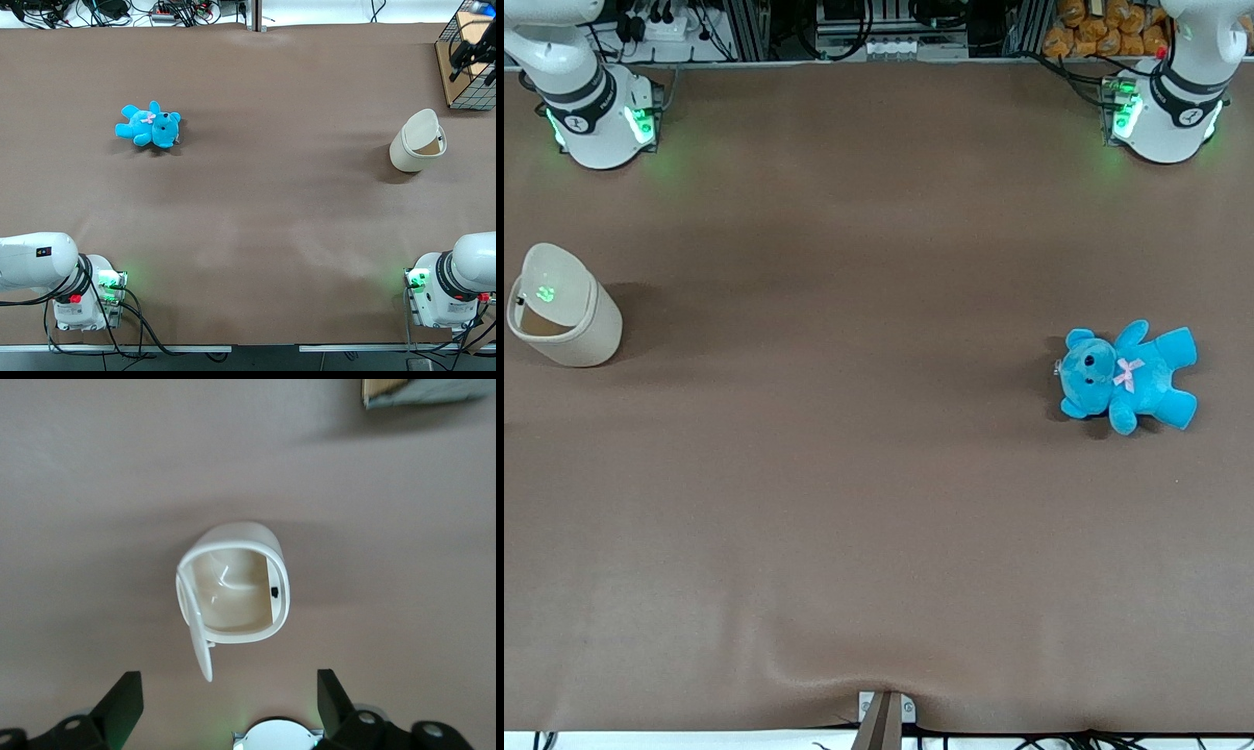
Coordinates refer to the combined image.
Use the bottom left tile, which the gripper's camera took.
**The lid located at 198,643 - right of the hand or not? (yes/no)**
no

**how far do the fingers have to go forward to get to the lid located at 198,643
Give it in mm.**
about 168 millimetres

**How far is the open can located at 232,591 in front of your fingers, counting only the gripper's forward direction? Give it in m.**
about 0.333 metres

